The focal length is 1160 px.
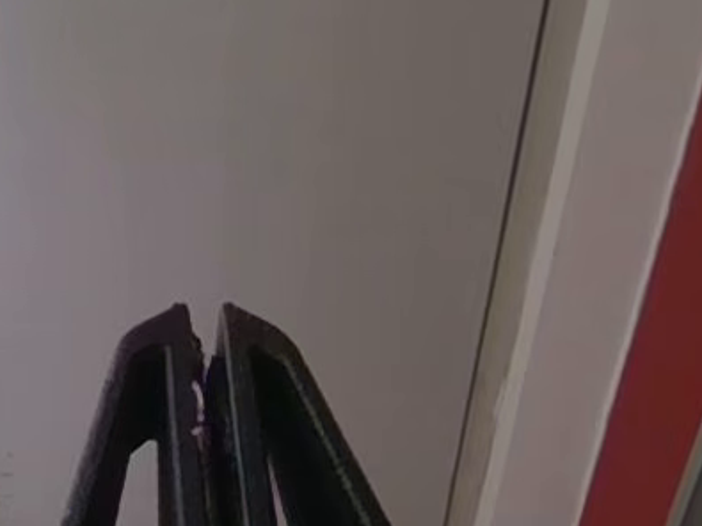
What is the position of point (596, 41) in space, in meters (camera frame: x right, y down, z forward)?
(0.181, -0.167, 0.974)

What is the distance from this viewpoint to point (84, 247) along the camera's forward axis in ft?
3.46

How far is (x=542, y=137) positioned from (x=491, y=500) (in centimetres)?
39.0

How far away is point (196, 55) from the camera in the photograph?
38.34 inches

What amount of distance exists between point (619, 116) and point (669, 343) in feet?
0.64

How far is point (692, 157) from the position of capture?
1.01 m

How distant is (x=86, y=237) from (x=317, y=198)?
0.695 feet

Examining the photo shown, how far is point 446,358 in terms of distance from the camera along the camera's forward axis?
3.818 feet

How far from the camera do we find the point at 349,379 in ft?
3.83

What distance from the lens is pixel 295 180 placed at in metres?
1.04

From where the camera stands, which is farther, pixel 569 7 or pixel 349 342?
pixel 349 342

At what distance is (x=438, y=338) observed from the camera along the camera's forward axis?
1152 millimetres

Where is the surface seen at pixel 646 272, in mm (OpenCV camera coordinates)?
(248, 13, 1083)

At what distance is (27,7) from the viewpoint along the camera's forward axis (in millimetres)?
932

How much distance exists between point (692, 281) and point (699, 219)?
0.05 metres

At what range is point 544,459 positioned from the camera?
119.5cm

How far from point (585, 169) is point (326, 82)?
0.739 ft

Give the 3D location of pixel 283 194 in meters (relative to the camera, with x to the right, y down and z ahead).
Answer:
(-0.063, -0.060, 1.049)

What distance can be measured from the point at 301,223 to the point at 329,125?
0.10 m
